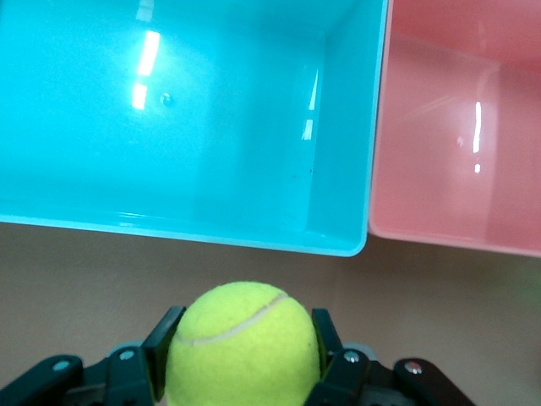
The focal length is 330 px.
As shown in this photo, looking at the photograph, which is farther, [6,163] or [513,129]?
[513,129]

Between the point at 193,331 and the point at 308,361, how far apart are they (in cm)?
4.4

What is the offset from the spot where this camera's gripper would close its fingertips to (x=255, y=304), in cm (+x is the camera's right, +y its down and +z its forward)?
(0.4, -2.1, -3.7)

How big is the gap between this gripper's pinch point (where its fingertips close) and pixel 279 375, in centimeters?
5.0

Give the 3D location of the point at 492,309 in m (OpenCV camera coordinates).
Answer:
(0.243, 0.117, 0.359)

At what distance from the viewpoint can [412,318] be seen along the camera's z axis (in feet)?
1.10

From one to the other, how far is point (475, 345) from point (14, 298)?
44.4 cm

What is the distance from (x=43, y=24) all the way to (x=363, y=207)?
0.31m

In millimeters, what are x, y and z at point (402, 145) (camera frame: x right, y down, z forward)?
(139, -62, 348)

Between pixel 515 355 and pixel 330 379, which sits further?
pixel 515 355

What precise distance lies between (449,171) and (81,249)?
375 millimetres

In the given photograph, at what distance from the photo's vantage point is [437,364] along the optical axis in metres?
0.34

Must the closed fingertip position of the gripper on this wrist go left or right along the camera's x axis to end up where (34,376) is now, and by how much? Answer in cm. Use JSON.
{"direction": "left", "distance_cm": 6.2}

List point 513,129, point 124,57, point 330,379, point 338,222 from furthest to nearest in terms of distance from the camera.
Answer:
point 513,129 → point 124,57 → point 338,222 → point 330,379

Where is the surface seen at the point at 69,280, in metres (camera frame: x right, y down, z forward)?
(-0.170, 0.064, 0.271)

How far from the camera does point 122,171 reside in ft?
0.94

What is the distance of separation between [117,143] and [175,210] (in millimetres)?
77

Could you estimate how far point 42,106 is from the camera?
0.28m

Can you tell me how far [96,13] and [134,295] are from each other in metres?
0.25

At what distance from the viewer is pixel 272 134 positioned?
12.47 inches

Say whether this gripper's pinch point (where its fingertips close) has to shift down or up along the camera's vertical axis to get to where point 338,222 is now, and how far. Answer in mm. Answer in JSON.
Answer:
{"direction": "up", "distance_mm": 45}

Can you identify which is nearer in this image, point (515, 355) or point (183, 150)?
point (183, 150)

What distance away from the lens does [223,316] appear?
12.3 cm

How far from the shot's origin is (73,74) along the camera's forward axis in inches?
11.14

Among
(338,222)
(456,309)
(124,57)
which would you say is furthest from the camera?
(456,309)

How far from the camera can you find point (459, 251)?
1.162 ft

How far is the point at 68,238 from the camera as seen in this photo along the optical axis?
273 mm
